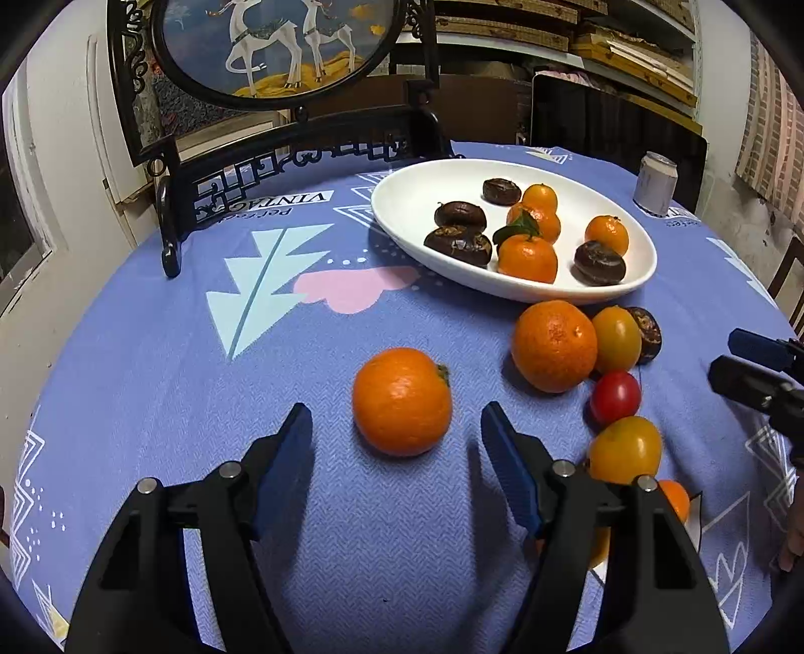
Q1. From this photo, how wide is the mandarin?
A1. Approximately 3.8 cm.

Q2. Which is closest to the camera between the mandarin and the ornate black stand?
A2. The closer one is the mandarin.

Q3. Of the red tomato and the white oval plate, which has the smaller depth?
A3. The red tomato is in front.

